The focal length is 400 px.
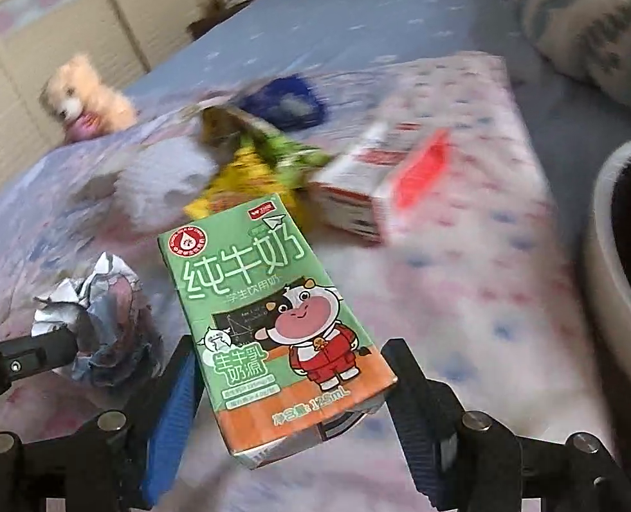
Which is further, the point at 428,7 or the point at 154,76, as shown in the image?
the point at 154,76

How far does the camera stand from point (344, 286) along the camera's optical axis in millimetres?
202

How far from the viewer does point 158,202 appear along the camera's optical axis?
0.874 feet

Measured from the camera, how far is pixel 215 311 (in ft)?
0.367

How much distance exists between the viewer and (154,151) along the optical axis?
279mm

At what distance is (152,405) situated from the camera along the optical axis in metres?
0.079

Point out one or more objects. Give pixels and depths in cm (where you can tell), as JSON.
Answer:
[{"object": "bin", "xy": [629, 310]}, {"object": "green milk carton", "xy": [274, 320], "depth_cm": 10.9}, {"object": "paper wad", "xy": [110, 320], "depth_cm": 15.8}]

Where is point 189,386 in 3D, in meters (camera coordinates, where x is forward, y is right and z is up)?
(0.094, -0.032, -0.034)

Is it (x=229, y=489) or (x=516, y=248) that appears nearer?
(x=229, y=489)

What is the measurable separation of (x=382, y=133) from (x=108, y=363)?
20.6 centimetres

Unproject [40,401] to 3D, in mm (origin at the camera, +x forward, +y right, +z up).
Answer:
(198, -175, -97)

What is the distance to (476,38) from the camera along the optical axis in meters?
0.613

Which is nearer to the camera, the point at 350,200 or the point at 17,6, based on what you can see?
the point at 350,200

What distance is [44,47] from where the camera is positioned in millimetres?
1264

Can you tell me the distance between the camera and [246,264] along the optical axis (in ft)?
0.403

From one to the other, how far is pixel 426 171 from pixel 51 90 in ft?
2.157

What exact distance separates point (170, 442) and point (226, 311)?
4.3 centimetres

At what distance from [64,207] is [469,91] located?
45.8 cm
